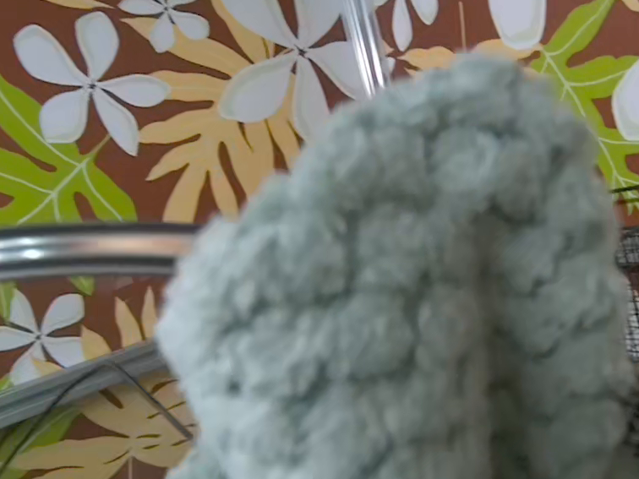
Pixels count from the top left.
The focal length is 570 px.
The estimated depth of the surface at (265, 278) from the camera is 6.3 centimetres.
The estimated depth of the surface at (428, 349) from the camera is 6.2 centimetres.
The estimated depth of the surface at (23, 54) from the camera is 66.1 centimetres.
